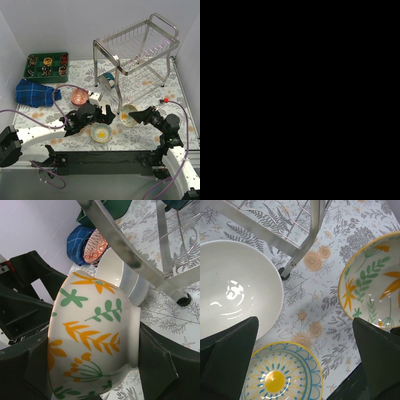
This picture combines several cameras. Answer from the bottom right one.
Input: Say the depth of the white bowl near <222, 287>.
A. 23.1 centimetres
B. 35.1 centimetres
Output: A. 23.1 centimetres
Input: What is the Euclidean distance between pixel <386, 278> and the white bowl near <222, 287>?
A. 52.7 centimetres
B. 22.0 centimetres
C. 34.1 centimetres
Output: B. 22.0 centimetres
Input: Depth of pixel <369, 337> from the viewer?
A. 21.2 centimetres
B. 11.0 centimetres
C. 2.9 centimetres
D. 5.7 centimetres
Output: B. 11.0 centimetres
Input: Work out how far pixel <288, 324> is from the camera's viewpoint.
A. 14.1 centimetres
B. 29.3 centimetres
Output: B. 29.3 centimetres
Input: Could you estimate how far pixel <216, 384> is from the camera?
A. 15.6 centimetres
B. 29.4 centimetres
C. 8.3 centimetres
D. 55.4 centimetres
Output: C. 8.3 centimetres
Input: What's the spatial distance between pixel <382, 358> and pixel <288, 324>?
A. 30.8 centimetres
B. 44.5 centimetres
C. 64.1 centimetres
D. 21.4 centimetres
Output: D. 21.4 centimetres
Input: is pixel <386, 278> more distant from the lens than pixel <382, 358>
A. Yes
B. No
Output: A. Yes
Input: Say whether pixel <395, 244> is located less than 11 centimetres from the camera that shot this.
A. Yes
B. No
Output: B. No
